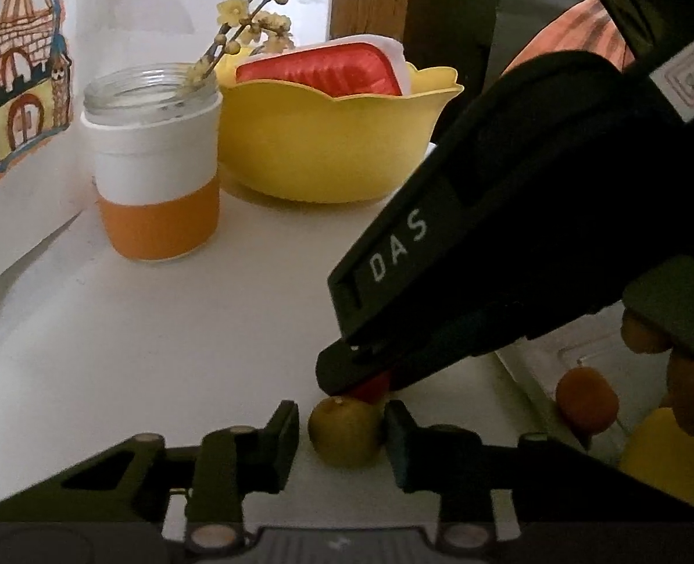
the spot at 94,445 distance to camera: 142mm.
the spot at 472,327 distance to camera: 152mm.
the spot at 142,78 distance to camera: 215mm.
